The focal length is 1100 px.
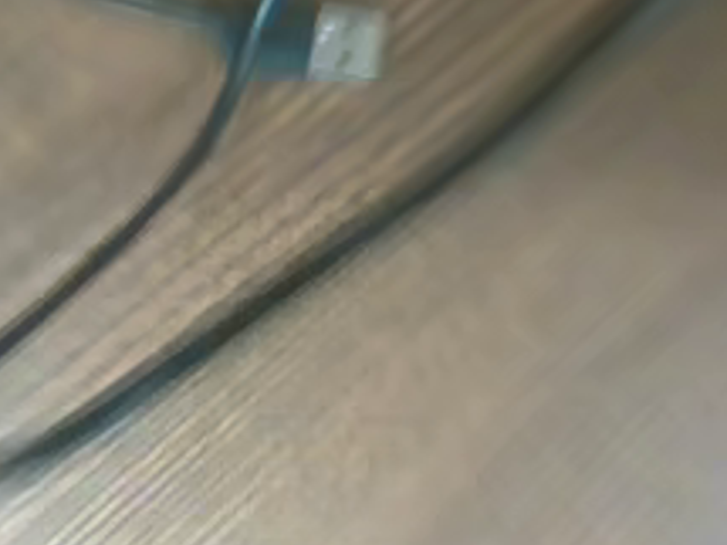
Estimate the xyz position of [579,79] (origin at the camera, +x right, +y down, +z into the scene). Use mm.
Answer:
(40, -37, 210)

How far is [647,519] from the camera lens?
0.214 m

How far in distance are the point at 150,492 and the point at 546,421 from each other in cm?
7.4

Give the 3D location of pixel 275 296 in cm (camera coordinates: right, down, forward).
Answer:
(-1.7, 0.4, 20.7)

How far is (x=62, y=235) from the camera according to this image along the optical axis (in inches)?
7.97

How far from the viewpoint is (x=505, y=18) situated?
20.8 centimetres

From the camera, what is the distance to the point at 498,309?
0.210 metres

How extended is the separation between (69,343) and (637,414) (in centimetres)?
10.6

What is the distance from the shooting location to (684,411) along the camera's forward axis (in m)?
0.214

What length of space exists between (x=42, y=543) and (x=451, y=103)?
0.367ft

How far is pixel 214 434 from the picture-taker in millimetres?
206

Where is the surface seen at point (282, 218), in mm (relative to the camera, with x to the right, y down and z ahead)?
(-16, -10, 206)

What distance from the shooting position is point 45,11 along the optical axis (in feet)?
0.656

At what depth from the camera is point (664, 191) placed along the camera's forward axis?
21.2cm

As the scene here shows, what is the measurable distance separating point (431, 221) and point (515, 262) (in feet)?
0.057

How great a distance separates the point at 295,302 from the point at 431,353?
2.7 centimetres

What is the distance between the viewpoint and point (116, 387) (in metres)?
0.205

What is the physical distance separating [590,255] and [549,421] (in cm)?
3.2
